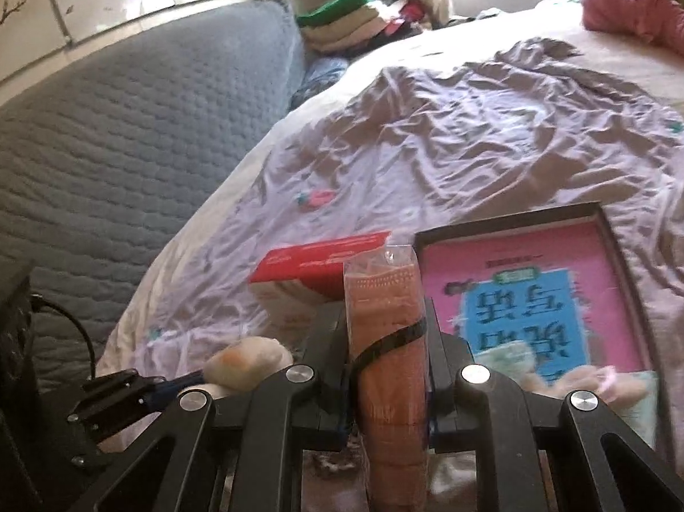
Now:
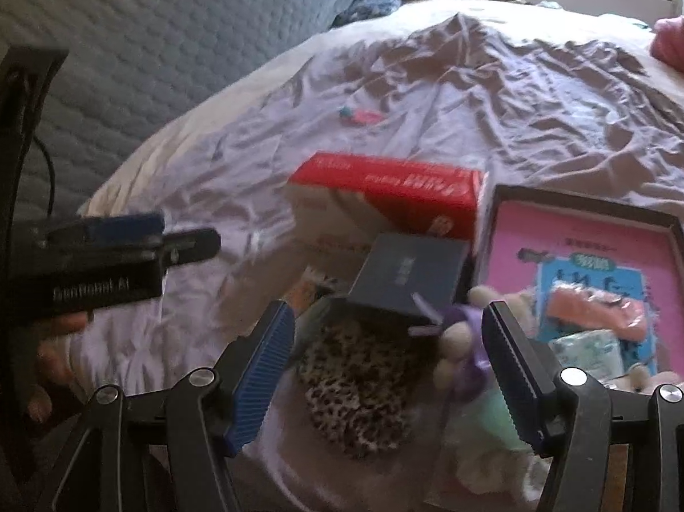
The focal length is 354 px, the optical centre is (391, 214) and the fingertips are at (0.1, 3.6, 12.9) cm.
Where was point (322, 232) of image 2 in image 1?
[285, 315]
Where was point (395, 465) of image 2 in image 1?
[357, 481]
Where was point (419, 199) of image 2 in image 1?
[339, 272]
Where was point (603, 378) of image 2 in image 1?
[514, 376]
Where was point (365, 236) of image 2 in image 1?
[313, 310]
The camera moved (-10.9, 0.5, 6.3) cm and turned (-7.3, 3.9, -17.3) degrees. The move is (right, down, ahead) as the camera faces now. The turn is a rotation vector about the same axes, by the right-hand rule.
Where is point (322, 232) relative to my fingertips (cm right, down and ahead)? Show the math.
In image 1: (285, 315)
Lens distortion: too large to triangulate
Depth ≈ 33.4 cm
Right of the camera = (x - centre x) * depth / focal length = (322 - 391) * 33.4 / 354 = -6.5 cm
Down from the camera = (y - centre y) * depth / focal length = (232 - 214) * 33.4 / 354 = 1.7 cm
From the fingertips = (right, down, depth) - fingertips = (-6.5, 1.7, 33.4) - (0.1, 3.6, 12.9) = (-6.6, -1.9, 20.5) cm
Between the fingers? no
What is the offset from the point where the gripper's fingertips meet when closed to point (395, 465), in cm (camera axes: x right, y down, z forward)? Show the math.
In image 1: (357, 481)
Lens distortion: too large to triangulate
Depth ≈ 19.4 cm
Right of the camera ≈ 0.3 cm
Down from the camera ≈ 16.9 cm
From the fingertips = (right, down, depth) - fingertips = (0.3, 16.9, 19.4) - (0.1, 3.6, 12.9) = (0.2, 13.3, 6.5) cm
Between the fingers? no
